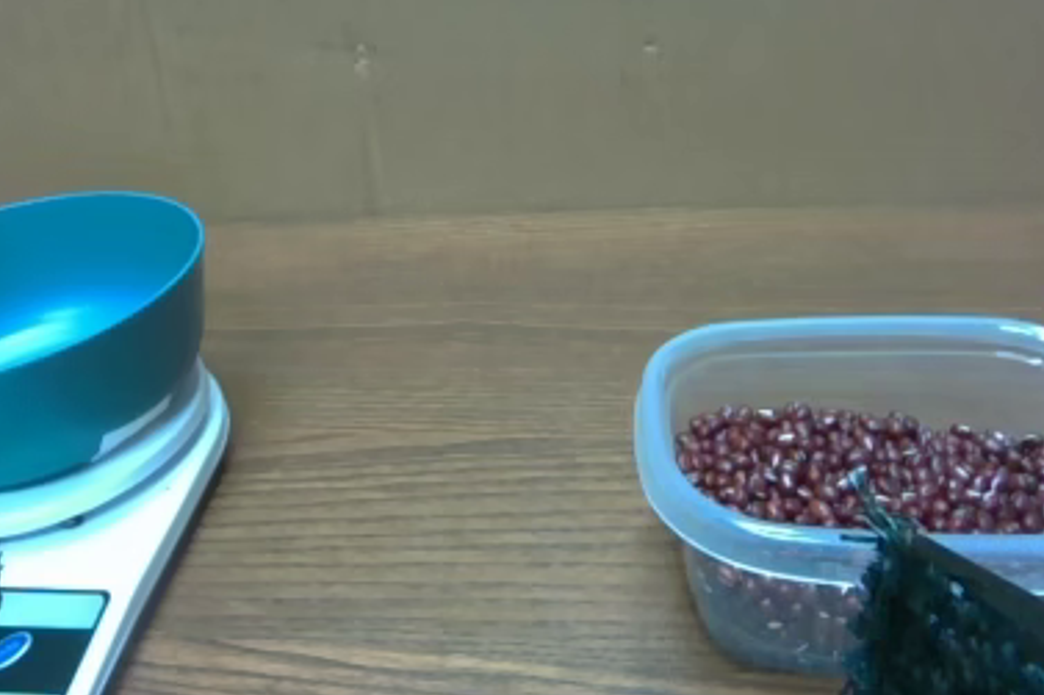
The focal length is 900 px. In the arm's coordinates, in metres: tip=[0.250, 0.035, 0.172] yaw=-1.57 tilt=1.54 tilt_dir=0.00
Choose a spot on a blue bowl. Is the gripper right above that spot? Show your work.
Blue bowl: at (4, 336)
Going straight down, the gripper lands: below the image
Offset right in the image ≈ -0.228 m
Offset up in the image ≈ 0.301 m
Image right, in the arm's axes = (cos(yaw), sin(yaw)) = (cos(-1.57), sin(-1.57)) = (0.001, -1.000)
Image up, in the arm's axes = (-sin(yaw), cos(yaw)) = (1.000, 0.001)
Move = offset right × image right + offset up × image up = -0.228 × (0.001, -1.000) + 0.301 × (1.000, 0.001) = (0.301, 0.228) m
Goal = tip + move = (0.250, 0.035) + (0.301, 0.228) = (0.551, 0.263) m
Distance to move = √(0.301² + 0.228²) = 0.378 m
Lined up (within 0.02 m)? 0.378 ≥ 0.02, so no
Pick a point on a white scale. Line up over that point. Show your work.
White scale: at (90, 530)
Going straight down, the gripper lands: below the image
Offset right in the image ≈ -0.150 m
Offset up in the image ≈ 0.189 m
Image right, in the arm's axes = (cos(yaw), sin(yaw)) = (cos(-1.57), sin(-1.57)) = (0.001, -1.000)
Image up, in the arm's axes = (-sin(yaw), cos(yaw)) = (1.000, 0.001)
Move = offset right × image right + offset up × image up = -0.150 × (0.001, -1.000) + 0.189 × (1.000, 0.001) = (0.189, 0.150) m
Goal = tip + move = (0.250, 0.035) + (0.189, 0.150) = (0.439, 0.185) m
Distance to move = √(0.189² + 0.150²) = 0.241 m
Lined up before moving (within 0.02 m)? 0.241 ≥ 0.02, so no
